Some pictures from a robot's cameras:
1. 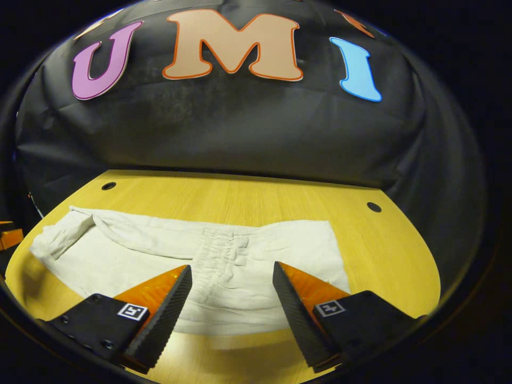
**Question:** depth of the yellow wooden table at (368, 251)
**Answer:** Roughly 30.2 centimeters from the viewpoint.

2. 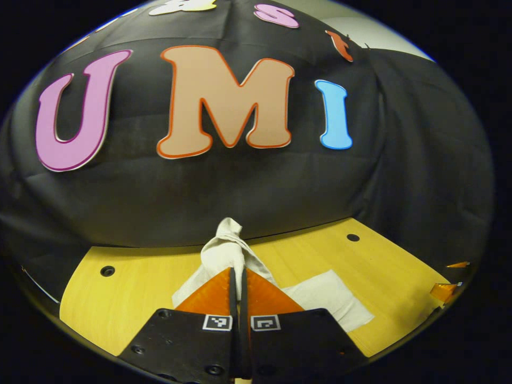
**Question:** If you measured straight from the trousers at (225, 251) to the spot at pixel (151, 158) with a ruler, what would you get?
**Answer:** My estimate is 26.1 centimeters.

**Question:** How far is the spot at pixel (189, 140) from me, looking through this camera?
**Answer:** Close to 29.9 centimeters.

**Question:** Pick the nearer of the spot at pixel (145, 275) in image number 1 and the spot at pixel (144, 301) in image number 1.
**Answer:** Going with the spot at pixel (144, 301) in image number 1.

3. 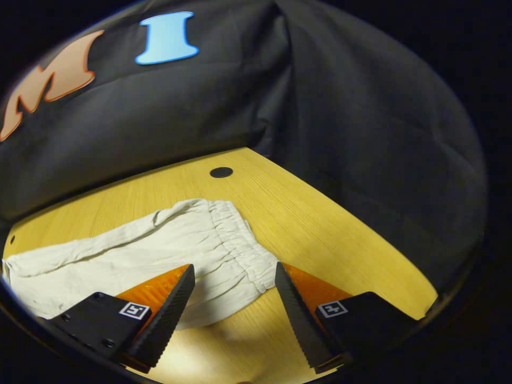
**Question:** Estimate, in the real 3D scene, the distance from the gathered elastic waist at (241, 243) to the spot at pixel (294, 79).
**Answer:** 60.5 centimeters

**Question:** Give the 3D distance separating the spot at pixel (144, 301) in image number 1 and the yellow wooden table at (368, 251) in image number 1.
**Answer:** About 40.7 centimeters.

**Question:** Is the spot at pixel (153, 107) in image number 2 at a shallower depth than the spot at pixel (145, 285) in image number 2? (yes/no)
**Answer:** yes

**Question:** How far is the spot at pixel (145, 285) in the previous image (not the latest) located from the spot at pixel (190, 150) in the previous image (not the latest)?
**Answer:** Close to 39.5 centimeters.

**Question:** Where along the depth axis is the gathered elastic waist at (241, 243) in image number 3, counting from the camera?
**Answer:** Roughly 19.4 centimeters from the viewpoint.

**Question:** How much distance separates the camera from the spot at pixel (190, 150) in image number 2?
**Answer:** 30.9 centimeters or so.

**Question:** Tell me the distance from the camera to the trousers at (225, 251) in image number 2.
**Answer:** 14.7 centimeters.

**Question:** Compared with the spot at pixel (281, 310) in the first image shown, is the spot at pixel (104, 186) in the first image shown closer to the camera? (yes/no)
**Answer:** no

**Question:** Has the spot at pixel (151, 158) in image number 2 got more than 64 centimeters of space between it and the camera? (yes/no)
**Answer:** no

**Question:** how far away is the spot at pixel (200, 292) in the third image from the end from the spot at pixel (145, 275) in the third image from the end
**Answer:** I get 9.5 centimeters.

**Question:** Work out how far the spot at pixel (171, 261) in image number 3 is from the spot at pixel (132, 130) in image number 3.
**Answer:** Looks like 36.3 centimeters.

